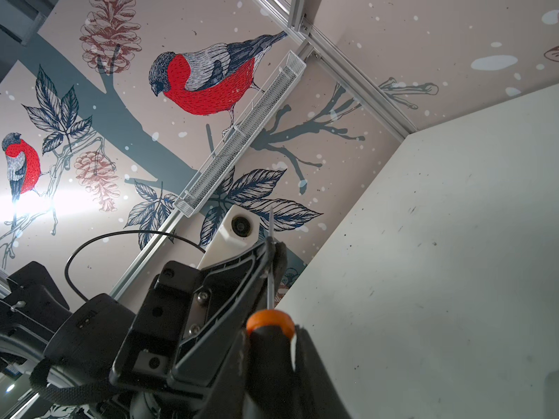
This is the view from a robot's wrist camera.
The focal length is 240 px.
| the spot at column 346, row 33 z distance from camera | 22.5 inches. |
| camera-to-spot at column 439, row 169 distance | 16.6 inches. |
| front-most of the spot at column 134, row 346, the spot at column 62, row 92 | The spot at column 134, row 346. |
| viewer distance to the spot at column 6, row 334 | 9.4 inches. |
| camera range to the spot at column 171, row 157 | 26.1 inches. |
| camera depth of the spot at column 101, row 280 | 26.8 inches. |
